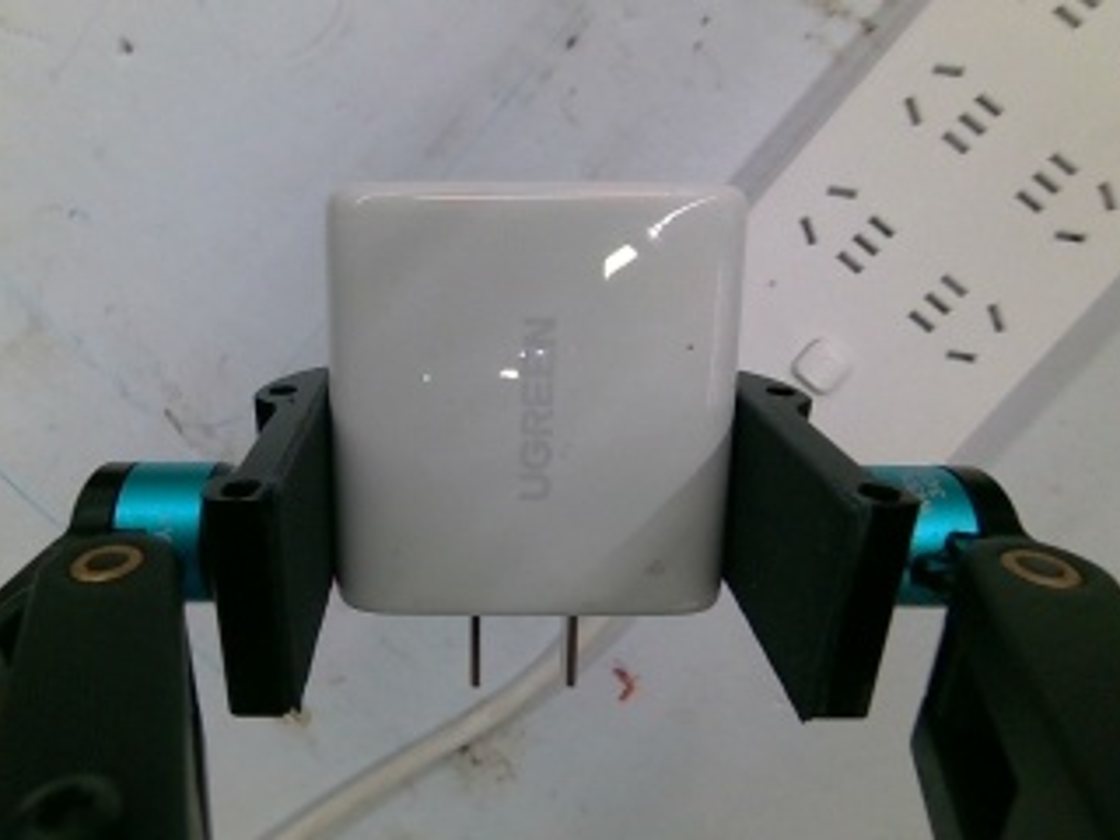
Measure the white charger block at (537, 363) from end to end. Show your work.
Real size ≈ 5.3 cm
Endpoints: (537, 187), (537, 614)
Size in pixels = 614 − 187 = 427 px
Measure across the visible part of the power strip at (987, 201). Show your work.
Real size ≈ 8.5 cm
Endpoints: (859, 84), (1094, 299)
Size in pixels = √((1094 − 859)² + (299 − 84)²) = 319 px
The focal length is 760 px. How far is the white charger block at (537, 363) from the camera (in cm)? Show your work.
Depth = focal length × real size / size in pixels = 760 × 5.3 / 427 = 9.4 cm
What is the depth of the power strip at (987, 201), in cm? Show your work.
Depth = focal length × real size / size in pixels = 760 × 8.5 / 319 = 20.3 cm
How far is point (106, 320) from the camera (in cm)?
25.9
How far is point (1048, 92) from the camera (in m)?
0.203
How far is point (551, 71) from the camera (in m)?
0.242
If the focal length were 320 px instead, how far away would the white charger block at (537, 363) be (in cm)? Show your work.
Depth = focal length × real size / size in pixels = 320 × 5.3 / 427 = 4.0 cm
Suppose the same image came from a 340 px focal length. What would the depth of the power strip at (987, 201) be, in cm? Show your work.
Depth = focal length × real size / size in pixels = 340 × 8.5 / 319 = 9.1 cm
